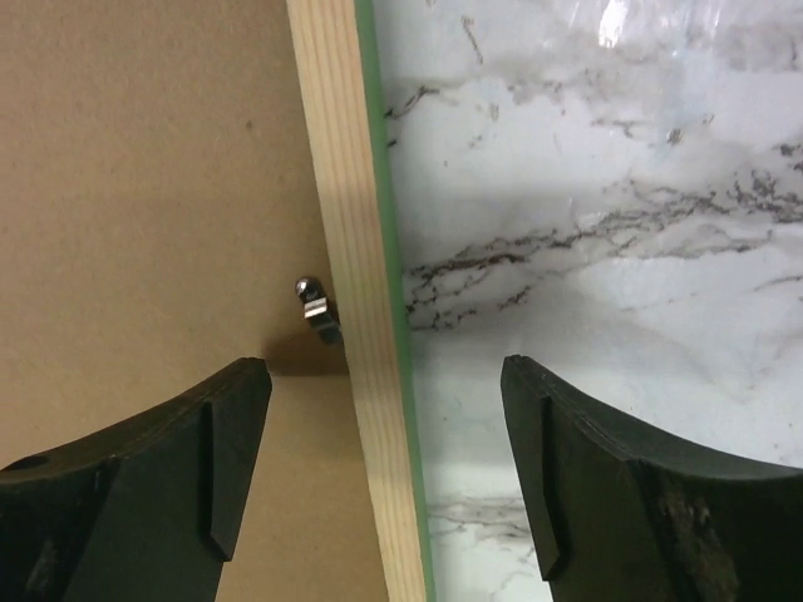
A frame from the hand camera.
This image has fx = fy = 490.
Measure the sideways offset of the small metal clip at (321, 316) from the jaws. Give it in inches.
left 0.8 in
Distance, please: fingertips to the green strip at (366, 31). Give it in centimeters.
approx. 9.0 cm
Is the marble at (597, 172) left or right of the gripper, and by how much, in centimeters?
right 5.7 cm
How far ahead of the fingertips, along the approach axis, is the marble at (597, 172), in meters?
approx. 0.029 m
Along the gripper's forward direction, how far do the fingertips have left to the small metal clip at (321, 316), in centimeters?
approx. 1.4 cm
